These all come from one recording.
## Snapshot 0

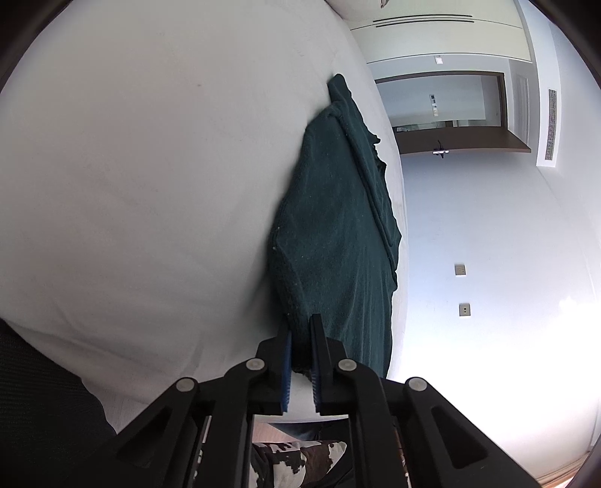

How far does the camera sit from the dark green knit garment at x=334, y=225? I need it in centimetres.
23.8 cm
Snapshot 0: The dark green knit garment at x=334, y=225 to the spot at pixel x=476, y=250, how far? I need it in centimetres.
196.8 cm
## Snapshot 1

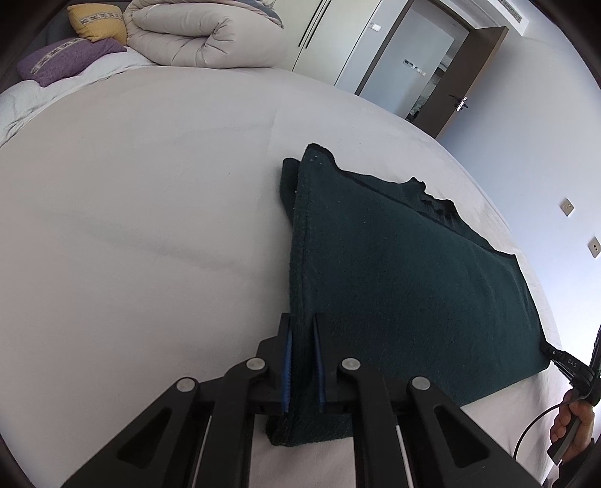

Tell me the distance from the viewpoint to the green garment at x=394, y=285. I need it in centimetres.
16.2 cm
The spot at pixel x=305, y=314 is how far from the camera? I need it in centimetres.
12.3 cm
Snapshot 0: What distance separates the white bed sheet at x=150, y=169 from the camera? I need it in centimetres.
8.0 cm
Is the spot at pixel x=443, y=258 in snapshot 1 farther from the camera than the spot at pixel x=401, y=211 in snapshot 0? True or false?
False
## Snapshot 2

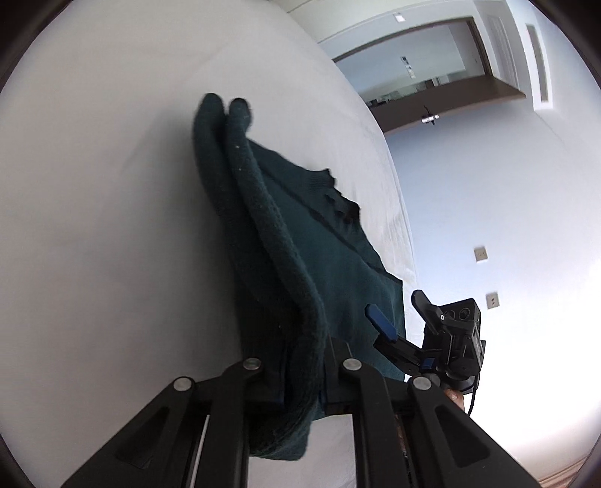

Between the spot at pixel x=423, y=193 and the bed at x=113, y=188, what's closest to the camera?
The bed at x=113, y=188
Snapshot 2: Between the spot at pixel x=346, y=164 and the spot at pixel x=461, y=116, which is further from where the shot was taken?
The spot at pixel x=461, y=116
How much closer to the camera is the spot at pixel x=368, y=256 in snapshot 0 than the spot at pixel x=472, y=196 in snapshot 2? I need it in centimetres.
108.7 cm
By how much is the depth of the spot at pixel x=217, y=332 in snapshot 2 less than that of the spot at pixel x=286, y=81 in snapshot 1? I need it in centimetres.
52.2 cm
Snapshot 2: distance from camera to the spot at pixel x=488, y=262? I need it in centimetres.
122.4 cm
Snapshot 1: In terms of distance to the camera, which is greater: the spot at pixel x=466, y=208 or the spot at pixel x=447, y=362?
The spot at pixel x=466, y=208
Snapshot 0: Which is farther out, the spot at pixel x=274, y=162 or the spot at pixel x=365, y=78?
The spot at pixel x=365, y=78
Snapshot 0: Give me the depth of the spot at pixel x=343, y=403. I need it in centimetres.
6.6 cm
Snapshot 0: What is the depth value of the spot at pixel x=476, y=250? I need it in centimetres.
155.2 cm
